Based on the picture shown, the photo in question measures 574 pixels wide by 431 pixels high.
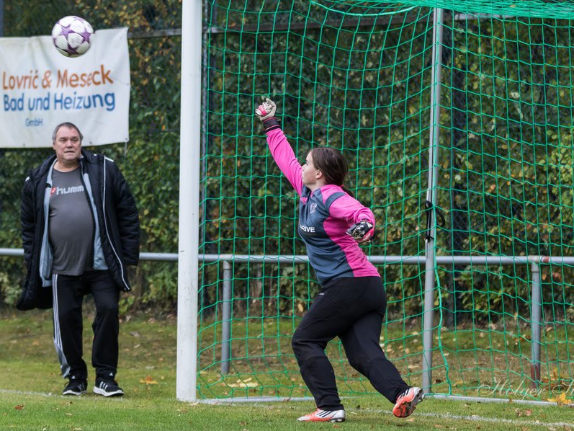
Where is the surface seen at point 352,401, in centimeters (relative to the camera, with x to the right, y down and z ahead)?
(47, 132, 1730)

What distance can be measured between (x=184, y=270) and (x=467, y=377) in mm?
3509

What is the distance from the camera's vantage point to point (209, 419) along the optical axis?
14.6 metres

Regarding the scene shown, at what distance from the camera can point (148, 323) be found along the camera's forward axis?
85.1 feet

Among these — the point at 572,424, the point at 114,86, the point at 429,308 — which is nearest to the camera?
the point at 572,424

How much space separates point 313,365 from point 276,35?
9001 millimetres

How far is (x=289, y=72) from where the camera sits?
75.9 feet

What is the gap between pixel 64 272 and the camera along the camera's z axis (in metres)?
17.1

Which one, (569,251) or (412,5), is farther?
(569,251)

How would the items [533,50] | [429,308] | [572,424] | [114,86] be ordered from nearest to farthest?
[572,424]
[429,308]
[533,50]
[114,86]

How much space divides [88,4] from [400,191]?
5.60 m

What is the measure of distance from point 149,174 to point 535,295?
8396 mm

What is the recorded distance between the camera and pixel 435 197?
17275 millimetres

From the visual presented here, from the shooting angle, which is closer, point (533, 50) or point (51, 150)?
point (533, 50)

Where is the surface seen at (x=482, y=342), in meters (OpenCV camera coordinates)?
(1.70, 1.10, 21.07)

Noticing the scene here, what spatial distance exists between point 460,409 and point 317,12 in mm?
7634

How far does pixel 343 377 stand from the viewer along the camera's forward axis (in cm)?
1924

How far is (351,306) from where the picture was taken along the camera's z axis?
1439 cm

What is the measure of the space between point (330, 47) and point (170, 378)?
4299 mm

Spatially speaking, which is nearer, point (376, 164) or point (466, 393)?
point (466, 393)

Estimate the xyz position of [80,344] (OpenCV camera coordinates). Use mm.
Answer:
(-1481, 927, 17413)

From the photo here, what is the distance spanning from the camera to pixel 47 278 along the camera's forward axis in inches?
682

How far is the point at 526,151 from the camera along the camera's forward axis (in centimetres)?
2127
